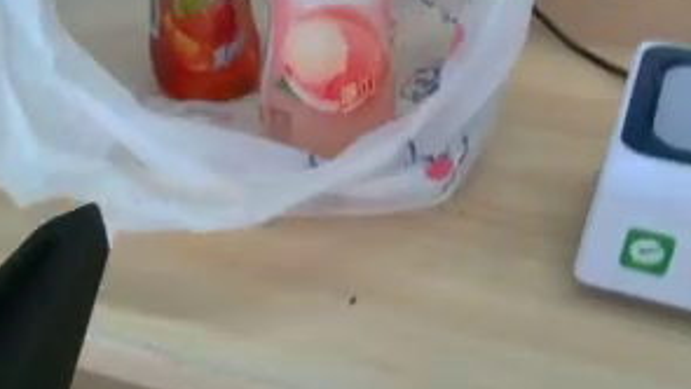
### Which is the closer of the two, the spot at pixel <553, 179> or the white plastic shopping bag near <76, 118>? Answer in a sentence.
Of the spot at pixel <553, 179> and the white plastic shopping bag near <76, 118>, nearest the camera position is the white plastic shopping bag near <76, 118>.

### how far away is the pink bottle near <338, 1> from the camera in this shot
Answer in centimeters. Answer in a sentence.
The depth at the pink bottle near <338, 1> is 33.7cm.

### Is the distance from the camera to the spot at pixel <642, 303> smaller than the distance from the camera to the spot at pixel <130, 38>? Yes or no?
yes

### How distant is the spot at pixel <553, 179> from the white plastic shopping bag near <76, 118> (centimeters)? Answer in a sentence.
The real-world distance between the white plastic shopping bag near <76, 118> and the spot at pixel <553, 179> is approximately 23.6cm.

### What distance is there between the pink bottle near <338, 1> and the spot at pixel <689, 280> (centimeters)? Reply in plain English.
Straight-line distance, the pink bottle near <338, 1> to the spot at pixel <689, 280>: 18.5cm.

### In three-dimensional space, how far apart are the spot at pixel <312, 284> and the spot at pixel <642, 303> (centimeters)? Answer in a sentence.
The direct distance between the spot at pixel <312, 284> and the spot at pixel <642, 303> works out to 14.4cm.

### What distance is there between the spot at pixel <261, 31> and the spot at pixel <654, 120> (centimeters)? Answer in a sentence.
The estimated distance from the spot at pixel <654, 120> to the spot at pixel <261, 31> is 25.0cm.

